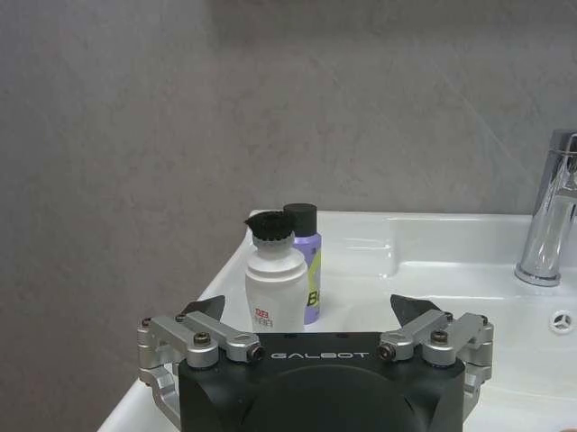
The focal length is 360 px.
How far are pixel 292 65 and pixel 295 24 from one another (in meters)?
0.050

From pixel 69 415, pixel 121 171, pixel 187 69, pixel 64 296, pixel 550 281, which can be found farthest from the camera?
pixel 69 415

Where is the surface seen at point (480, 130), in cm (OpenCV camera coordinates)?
(25.4, -12.2, 47.0)

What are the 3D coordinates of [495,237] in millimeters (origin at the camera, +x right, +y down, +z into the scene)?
(276, 22, 475)

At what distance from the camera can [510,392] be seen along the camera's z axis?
41.0 centimetres

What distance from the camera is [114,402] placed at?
708 mm

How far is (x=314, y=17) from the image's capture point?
0.455 meters

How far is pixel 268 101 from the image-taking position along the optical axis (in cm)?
49.4

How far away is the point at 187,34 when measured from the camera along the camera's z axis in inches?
18.96

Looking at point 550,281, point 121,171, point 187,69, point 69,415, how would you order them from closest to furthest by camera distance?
point 550,281
point 187,69
point 121,171
point 69,415

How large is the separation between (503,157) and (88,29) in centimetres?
60.4

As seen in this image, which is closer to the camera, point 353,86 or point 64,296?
point 353,86

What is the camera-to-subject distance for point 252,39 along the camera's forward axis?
472 millimetres

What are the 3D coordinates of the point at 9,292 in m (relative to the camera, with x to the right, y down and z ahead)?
(-0.524, 0.133, 0.651)

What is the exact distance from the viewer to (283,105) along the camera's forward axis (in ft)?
1.618

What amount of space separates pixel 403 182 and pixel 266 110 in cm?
21.9

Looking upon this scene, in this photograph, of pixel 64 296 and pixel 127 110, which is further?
pixel 64 296

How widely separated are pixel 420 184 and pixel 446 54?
17.0cm

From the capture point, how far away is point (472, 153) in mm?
480

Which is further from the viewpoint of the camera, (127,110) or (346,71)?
(127,110)

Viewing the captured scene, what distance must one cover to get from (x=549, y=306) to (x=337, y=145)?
1.062ft

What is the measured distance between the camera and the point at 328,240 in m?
0.496

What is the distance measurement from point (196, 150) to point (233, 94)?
0.100 m
